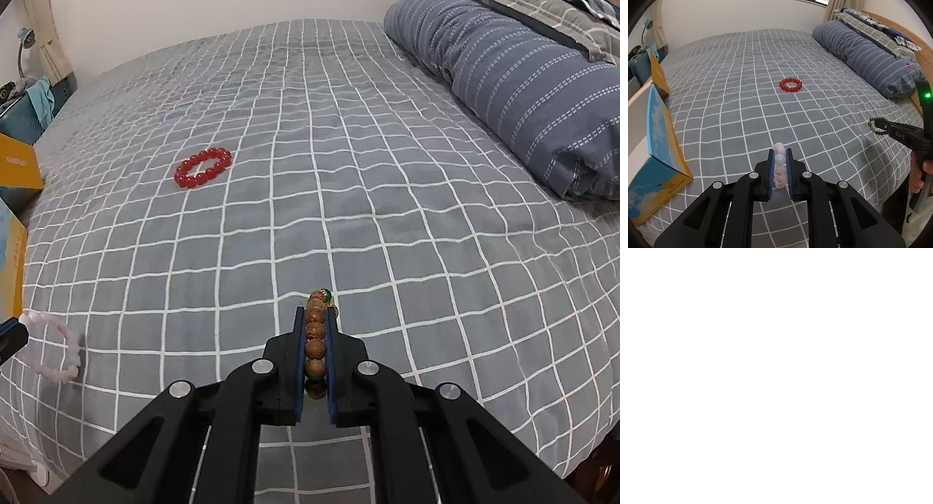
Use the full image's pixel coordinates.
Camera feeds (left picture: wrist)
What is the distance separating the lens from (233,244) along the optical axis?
0.753 feet

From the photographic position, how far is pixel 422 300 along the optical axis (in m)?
0.192

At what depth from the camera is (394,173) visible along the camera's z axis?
271mm

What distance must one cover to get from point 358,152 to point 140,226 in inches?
10.49

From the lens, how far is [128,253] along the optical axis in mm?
227

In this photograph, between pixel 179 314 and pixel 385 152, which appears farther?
pixel 385 152

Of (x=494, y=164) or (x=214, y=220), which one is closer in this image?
(x=214, y=220)

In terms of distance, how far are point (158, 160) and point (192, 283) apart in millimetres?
236

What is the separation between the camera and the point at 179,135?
1.215 feet

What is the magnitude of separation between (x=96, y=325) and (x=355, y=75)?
63.5cm

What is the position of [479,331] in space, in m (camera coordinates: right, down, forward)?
(0.133, 0.064, 0.171)

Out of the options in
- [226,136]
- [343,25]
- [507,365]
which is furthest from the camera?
[343,25]

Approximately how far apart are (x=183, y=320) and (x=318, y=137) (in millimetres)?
273

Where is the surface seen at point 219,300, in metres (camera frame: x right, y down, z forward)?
(-0.072, 0.038, 0.200)

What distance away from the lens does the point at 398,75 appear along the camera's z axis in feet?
1.646

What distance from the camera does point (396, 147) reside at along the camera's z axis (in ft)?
0.997

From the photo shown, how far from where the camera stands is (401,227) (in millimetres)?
230
